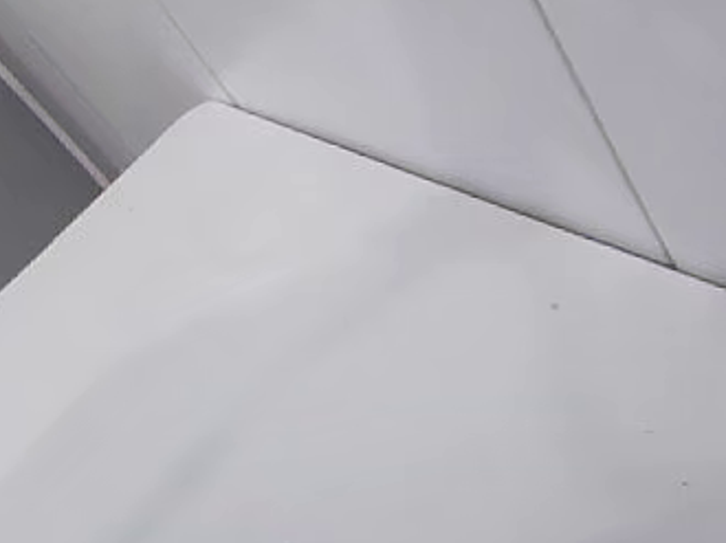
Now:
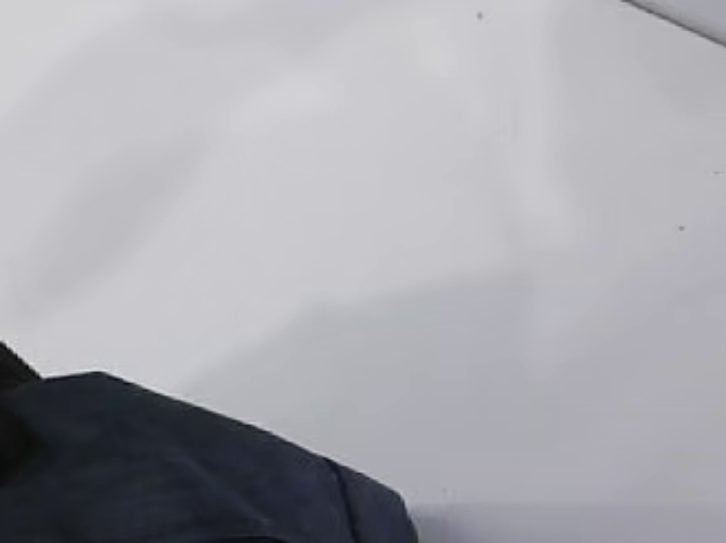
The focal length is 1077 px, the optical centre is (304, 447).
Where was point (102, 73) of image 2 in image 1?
[162, 370]
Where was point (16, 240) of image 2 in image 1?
[58, 539]
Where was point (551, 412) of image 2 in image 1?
out of view
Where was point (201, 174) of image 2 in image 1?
[243, 468]
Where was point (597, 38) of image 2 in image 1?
[664, 313]
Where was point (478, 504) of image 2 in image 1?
out of view
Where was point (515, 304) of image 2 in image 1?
out of view
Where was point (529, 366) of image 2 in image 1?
out of view
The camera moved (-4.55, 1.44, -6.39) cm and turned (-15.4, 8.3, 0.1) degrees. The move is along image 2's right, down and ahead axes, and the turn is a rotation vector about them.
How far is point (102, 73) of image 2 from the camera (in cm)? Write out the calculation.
Same point in image 1: (162, 370)
Lens distortion: small
Corrected for the turn = (162, 370) rotated by (15.4, -8.3, -0.1) degrees = (-16, 58)
Disparity in x = -16 − 102 = -118 px
Pixels from centre = -16 − 304 = -320 px
Depth = (focal length × move right − pixels from centre × move ahead) ÷ disparity = (1077 × (-4.55) − (-320) × (-6.39)) ÷ (-118) = (-4900.35 − 2044.8) ÷ (-118) = -6945.15 ÷ (-118) = 58.9 cm
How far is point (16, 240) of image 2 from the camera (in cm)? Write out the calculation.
Same point in image 1: (58, 539)
Lens distortion: small
Corrected for the turn = (58, 539) rotated by (15.4, -8.3, -0.1) degrees = (-119, 245)
Disparity in x = -119 − 16 = -135 px
Pixels from centre = -119 − 304 = -423 px
Depth = (focal length × move right − pixels from centre × move ahead) ÷ disparity = (1077 × (-4.55) − (-423) × (-6.39)) ÷ (-135) = (-4900.35 − 2702.97) ÷ (-135) = -7603.32 ÷ (-135) = 56.3 cm
